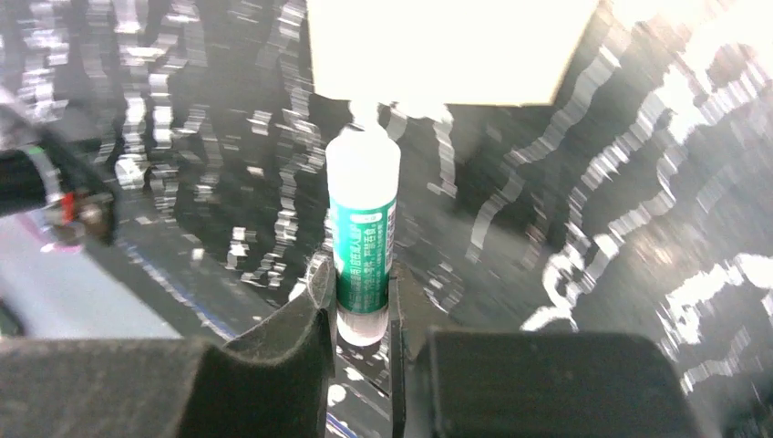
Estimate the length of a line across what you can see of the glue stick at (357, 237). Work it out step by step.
Real size ≈ 1.8 cm
Edges: (333, 239), (393, 235)
Apparent size = sqrt((393 - 333)^2 + (239 - 235)^2) = 60 px
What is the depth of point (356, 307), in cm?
13.1
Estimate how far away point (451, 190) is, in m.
0.213
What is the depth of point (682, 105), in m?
0.156
